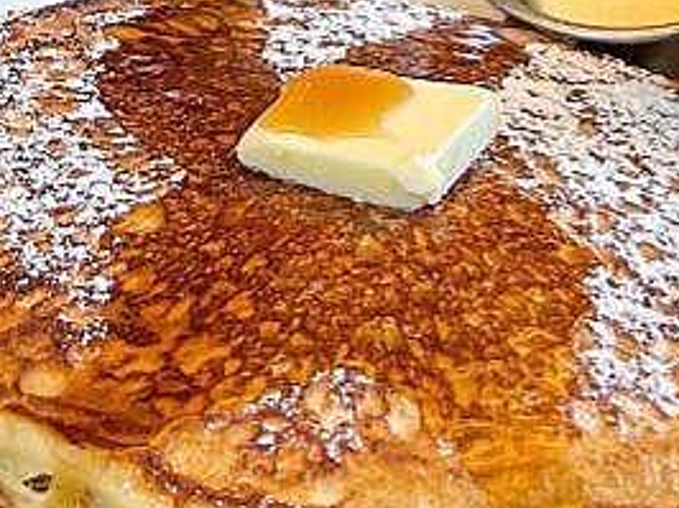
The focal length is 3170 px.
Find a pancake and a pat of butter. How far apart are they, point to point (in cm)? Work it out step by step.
Pancake: pixel (338, 351), depth ≈ 44.9 cm
Pat of butter: pixel (371, 134), depth ≈ 47.8 cm
Offset in the image plane ≈ 3.2 cm
Depth offset = 47.8 - 44.9 = 2.9 cm
Distance = √(offset in the image plane² + depth offset²) = √(3.2² + 2.9²) = 4.3 cm
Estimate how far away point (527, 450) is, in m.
0.439
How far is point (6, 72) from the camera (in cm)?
51.6
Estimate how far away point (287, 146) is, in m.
0.477
